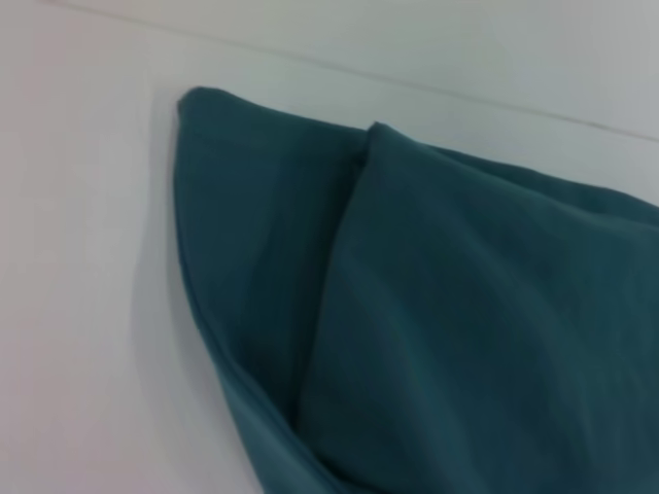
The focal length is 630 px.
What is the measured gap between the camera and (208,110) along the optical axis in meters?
0.27

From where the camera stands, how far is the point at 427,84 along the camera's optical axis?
335 mm

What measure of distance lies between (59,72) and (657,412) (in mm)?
281

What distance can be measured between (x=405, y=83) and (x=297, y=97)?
6.7 cm

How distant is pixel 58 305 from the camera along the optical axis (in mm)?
209

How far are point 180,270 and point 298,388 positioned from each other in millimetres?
62

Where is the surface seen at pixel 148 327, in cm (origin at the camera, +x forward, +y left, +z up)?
(21.7, 6.0, -2.7)

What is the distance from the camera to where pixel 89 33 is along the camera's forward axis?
0.26 meters

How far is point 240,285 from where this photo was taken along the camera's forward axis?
240 millimetres

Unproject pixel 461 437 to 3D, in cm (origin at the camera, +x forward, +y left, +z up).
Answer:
(22.6, -5.0, -6.7)

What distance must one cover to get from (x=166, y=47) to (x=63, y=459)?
0.17m

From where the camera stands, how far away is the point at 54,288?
21.1cm

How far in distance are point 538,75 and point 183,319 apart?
10.66 inches

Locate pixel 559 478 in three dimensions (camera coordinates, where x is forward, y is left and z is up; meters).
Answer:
(0.231, -0.087, -0.083)

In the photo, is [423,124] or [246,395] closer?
[246,395]

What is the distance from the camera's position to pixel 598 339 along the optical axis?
0.27 metres

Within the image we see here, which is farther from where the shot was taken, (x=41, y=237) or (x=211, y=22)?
(x=211, y=22)

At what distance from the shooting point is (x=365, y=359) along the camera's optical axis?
0.752ft

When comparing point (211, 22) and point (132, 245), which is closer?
point (132, 245)

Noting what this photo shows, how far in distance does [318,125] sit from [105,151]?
97 mm

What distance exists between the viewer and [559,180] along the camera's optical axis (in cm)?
33.9
